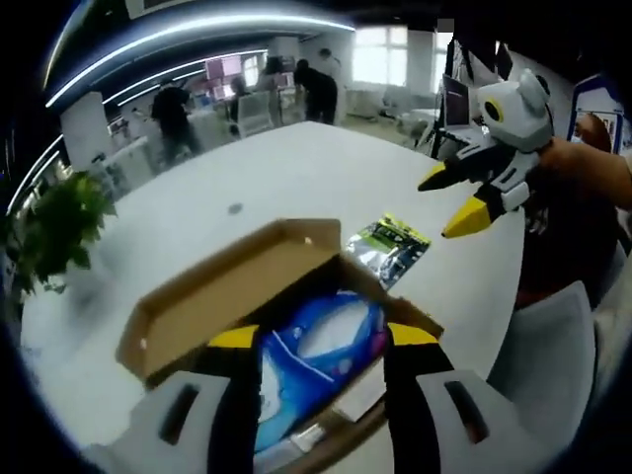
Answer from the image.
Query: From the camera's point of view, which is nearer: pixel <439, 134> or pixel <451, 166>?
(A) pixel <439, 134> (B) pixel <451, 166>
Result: B
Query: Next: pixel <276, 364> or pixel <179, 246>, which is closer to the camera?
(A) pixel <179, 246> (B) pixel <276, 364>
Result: B
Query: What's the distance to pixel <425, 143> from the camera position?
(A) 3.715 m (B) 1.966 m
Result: B
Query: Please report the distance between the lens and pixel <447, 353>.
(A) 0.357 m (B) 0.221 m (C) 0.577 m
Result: B
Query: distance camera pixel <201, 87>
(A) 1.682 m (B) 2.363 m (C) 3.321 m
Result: B
